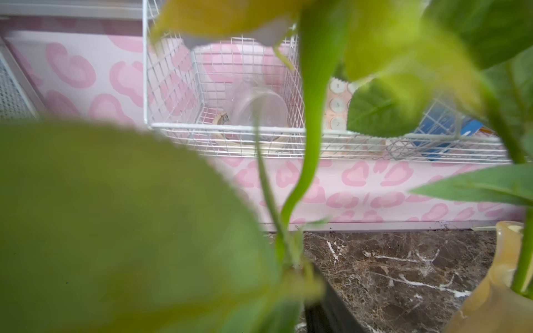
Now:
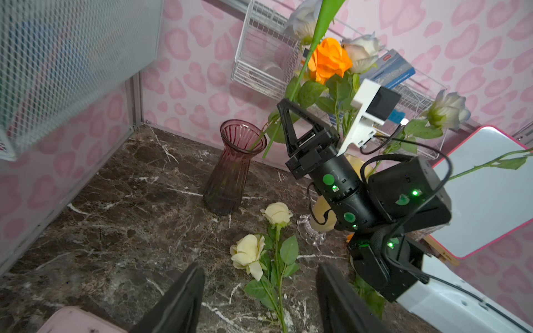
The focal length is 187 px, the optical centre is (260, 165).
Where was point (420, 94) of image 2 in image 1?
out of view
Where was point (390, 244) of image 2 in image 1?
out of view
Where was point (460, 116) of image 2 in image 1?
out of view
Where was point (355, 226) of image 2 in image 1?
out of view
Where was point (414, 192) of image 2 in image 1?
moved
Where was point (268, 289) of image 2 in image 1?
out of view
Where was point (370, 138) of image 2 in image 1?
moved
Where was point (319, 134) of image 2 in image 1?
moved
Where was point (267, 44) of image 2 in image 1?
[245, 60]
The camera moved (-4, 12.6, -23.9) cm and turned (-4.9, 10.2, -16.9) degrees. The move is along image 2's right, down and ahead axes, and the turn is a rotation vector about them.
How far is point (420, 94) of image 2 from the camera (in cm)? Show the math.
Match in image 1: out of view, so can't triangulate
Depth by eye: about 51.4 cm
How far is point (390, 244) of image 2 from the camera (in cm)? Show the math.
Match in image 1: out of view, so can't triangulate
Depth by eye: about 22.4 cm
